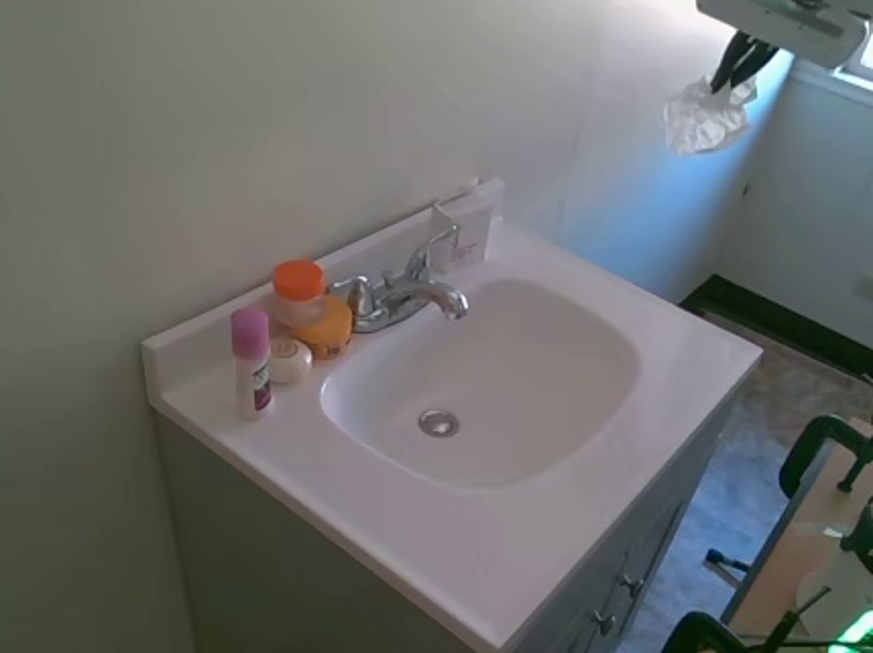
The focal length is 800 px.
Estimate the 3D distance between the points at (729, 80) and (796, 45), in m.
0.087
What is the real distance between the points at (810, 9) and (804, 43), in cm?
5.3
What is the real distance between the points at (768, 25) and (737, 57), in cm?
5.7
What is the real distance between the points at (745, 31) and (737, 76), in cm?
6.9
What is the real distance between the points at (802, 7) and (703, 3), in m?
0.105
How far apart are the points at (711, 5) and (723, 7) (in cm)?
1.4
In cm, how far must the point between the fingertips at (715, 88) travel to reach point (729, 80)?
2.9
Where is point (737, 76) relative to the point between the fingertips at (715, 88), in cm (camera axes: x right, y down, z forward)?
1.7, 0.0, -3.5
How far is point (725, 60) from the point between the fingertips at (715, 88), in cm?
4.5
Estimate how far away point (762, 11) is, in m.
0.895
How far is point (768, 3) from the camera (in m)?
0.888
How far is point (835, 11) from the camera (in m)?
0.871
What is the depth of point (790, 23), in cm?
90.3
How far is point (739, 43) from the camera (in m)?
0.944
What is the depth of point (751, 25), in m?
0.912
